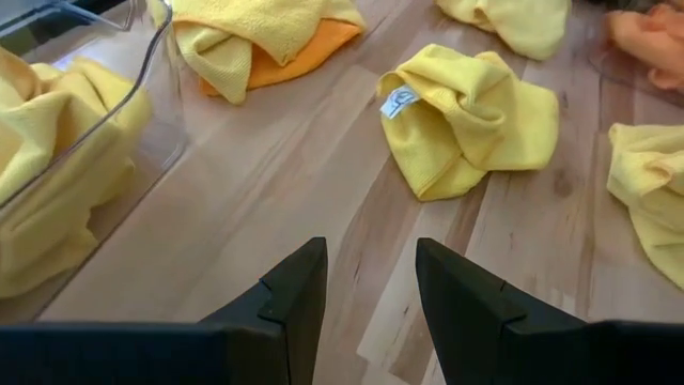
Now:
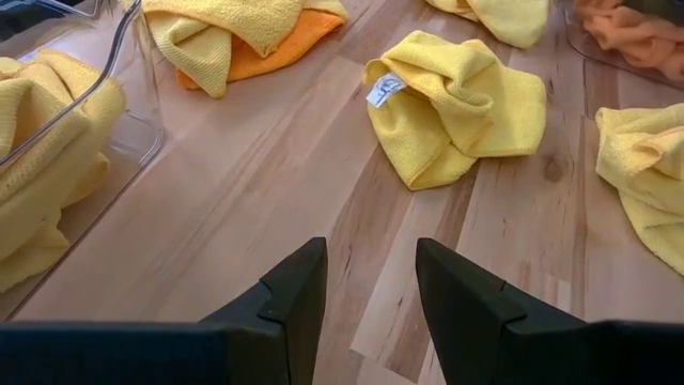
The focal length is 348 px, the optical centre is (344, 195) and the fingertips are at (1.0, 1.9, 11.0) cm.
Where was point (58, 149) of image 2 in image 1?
[92, 157]
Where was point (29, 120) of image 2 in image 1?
[67, 130]
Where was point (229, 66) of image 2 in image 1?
[249, 75]
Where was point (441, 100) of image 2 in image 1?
[454, 114]
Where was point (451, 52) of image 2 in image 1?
[465, 67]
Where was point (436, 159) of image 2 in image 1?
[447, 171]
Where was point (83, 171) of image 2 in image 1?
[112, 176]
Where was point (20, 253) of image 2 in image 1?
[52, 251]
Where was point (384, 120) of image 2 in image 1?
[397, 131]
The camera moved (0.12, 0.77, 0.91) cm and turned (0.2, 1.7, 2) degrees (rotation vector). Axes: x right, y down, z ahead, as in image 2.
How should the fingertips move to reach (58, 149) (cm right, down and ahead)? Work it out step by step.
In image 1: (92, 157)
Lens distortion: small
Corrected for the turn = (92, 157) rotated by (-0.2, -1.7, -2) degrees = (75, 167)
Parallax in y = 167 - 149 = 18 px
Pixels from centre = 167 - 195 = -28 px
Depth = (focal length * move down - pixels from centre * move ahead) / parallax = (348 * 0.77 - (-28) * 0.91) / 18 = (267.96 - (-25.48)) / 18 = 293.44 / 18 = 16.3 cm
Right of the camera ≈ -13.6 cm
Down from the camera ≈ -2.2 cm
From the fingertips = (right, down, depth) - fingertips = (-13.6, -2.2, 16.3) - (1.0, 1.9, 11.0) = (-14.6, -4.1, 5.3) cm
Would the fingertips close on that exact spot? no
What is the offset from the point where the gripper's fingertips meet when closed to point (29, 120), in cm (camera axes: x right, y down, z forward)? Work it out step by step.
In image 1: (67, 130)
Lens distortion: small
Corrected for the turn = (67, 130) rotated by (-0.2, -1.7, -2) degrees = (48, 140)
Parallax in y = 140 - 120 = 20 px
Pixels from centre = 140 - 195 = -55 px
Depth = (focal length * move down - pixels from centre * move ahead) / parallax = (348 * 0.77 - (-55) * 0.91) / 20 = (267.96 - (-50.05)) / 20 = 318.01 / 20 = 15.9 cm
Right of the camera ≈ -14.6 cm
Down from the camera ≈ -3.5 cm
From the fingertips = (right, down, depth) - fingertips = (-14.6, -3.5, 15.9) - (1.0, 1.9, 11.0) = (-15.6, -5.4, 4.9) cm
Would the fingertips close on that exact spot? no
